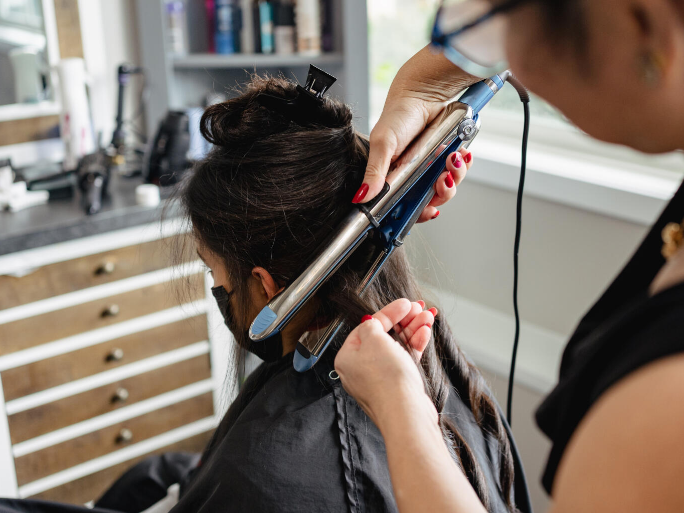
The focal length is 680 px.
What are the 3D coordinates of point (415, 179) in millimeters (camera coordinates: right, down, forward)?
(98, -102, 901)

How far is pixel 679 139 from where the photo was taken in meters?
0.43

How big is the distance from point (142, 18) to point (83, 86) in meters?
0.27

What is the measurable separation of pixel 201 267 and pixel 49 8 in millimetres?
930

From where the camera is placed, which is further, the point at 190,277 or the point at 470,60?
the point at 190,277

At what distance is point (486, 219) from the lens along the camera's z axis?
2159mm

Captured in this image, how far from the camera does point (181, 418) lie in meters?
2.07

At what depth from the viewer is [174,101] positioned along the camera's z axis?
7.33 ft

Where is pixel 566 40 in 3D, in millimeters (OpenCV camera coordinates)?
(137, -132, 411)

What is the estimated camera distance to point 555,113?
2.16 metres

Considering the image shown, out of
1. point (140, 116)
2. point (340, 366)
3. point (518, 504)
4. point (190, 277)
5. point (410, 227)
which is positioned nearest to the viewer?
point (340, 366)

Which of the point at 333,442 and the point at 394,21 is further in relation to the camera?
the point at 394,21

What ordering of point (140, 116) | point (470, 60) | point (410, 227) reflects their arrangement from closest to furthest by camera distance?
1. point (470, 60)
2. point (410, 227)
3. point (140, 116)

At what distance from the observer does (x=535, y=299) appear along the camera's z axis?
2009mm

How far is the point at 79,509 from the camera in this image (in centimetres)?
120

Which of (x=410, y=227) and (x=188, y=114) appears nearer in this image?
(x=410, y=227)

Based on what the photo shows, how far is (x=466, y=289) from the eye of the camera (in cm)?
230

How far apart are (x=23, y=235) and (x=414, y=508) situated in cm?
136

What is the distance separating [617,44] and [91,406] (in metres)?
1.80

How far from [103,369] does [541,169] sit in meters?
1.34

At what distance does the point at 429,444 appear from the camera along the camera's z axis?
2.09ft

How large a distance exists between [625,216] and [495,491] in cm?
96

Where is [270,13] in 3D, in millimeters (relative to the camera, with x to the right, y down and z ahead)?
(-224, -761, 2144)
